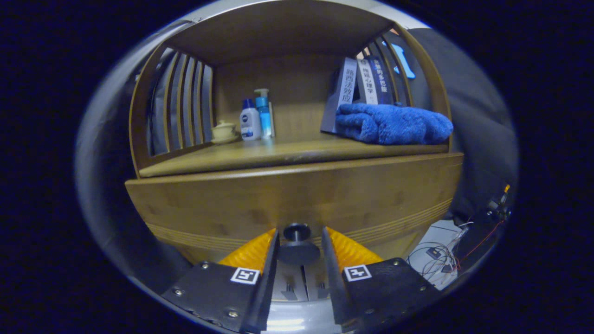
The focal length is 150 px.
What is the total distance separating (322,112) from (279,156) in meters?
0.387

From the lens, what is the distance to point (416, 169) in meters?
0.143

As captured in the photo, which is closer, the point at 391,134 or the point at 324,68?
the point at 391,134

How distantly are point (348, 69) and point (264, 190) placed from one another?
14.71 inches

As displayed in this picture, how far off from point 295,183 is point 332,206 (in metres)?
0.046

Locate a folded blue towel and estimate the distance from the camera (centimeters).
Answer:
(392, 123), 14.0 centimeters

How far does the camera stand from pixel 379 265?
0.064m

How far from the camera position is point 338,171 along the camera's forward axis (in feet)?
0.435

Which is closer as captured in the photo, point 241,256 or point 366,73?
point 241,256

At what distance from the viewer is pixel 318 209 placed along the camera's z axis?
0.469 feet

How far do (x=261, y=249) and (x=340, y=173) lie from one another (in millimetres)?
100

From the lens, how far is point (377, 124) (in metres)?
0.149

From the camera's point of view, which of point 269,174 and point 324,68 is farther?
point 324,68

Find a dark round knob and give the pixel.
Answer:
[297,231]

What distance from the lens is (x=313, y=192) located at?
137 millimetres

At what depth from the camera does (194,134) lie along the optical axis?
327 mm

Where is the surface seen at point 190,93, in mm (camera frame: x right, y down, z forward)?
(-298, -250, 272)

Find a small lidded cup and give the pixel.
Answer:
(223,131)

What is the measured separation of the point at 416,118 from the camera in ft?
0.440

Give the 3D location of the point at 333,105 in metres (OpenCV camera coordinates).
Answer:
(0.084, -0.201, 0.350)

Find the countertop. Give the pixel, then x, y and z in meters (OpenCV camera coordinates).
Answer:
[260, 158], at (-0.040, -0.017, 0.147)
